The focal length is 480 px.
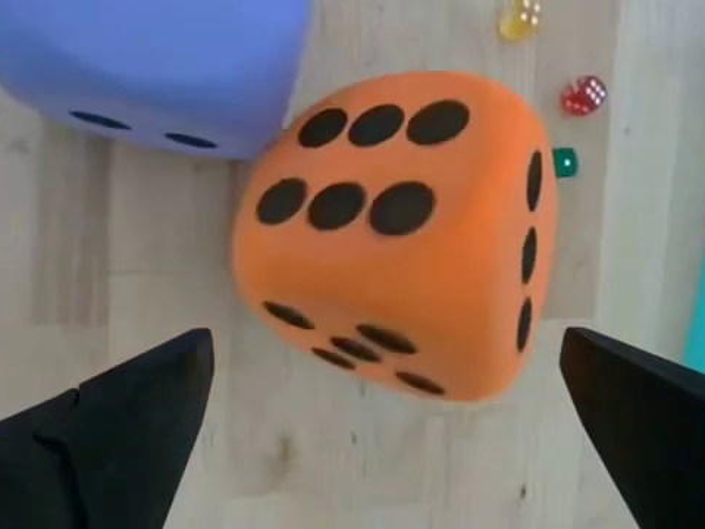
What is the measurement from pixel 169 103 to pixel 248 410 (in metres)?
0.137

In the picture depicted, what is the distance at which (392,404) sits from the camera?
22.7 centimetres

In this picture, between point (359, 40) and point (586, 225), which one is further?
point (586, 225)

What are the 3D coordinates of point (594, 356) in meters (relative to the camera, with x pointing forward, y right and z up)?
(0.095, 0.048, -0.018)

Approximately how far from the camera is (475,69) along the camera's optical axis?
22.3 cm

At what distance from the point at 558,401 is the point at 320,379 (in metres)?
0.134

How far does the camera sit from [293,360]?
210mm

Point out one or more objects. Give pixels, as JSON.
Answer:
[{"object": "orange die", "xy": [398, 234]}]

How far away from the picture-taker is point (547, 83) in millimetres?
235

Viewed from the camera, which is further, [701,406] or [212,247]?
[212,247]

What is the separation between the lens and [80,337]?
183 mm

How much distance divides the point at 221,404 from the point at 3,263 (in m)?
0.100

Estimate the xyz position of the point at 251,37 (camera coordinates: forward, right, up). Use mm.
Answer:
(117, -25, 56)

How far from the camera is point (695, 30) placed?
10.20 inches

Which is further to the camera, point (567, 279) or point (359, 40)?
point (567, 279)

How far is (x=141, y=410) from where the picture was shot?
0.075 meters

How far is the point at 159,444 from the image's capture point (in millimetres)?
81

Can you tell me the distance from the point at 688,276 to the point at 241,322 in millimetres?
252
